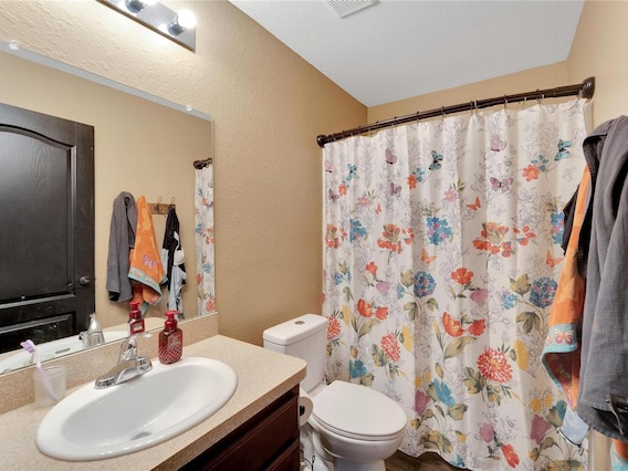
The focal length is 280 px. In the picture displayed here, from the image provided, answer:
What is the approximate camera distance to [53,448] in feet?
2.06

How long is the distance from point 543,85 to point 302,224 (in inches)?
72.4

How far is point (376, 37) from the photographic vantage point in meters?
1.58

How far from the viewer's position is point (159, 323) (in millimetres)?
1151

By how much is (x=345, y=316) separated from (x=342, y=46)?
167cm

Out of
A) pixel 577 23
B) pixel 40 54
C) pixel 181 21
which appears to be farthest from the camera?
pixel 577 23

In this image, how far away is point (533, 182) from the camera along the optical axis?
4.19ft

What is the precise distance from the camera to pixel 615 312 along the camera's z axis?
1.93 ft

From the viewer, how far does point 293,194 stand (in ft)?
5.90

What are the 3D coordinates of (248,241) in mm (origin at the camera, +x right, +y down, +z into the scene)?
(-340, 32, 1511)

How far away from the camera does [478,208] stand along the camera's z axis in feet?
4.67

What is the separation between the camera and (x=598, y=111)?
44.0 inches

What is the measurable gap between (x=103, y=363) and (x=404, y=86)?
2.37 m

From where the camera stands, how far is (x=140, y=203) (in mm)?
1102

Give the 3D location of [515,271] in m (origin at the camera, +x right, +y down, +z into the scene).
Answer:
(0.97, 0.17, 1.31)

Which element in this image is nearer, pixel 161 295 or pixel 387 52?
pixel 161 295

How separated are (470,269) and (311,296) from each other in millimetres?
999

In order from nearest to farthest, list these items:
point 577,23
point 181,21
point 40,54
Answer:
point 40,54
point 181,21
point 577,23

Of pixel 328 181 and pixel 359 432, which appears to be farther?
pixel 328 181

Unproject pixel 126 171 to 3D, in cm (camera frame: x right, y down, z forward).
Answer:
(-67, -23, 106)

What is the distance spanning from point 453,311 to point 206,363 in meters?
1.19

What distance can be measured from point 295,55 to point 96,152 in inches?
51.6
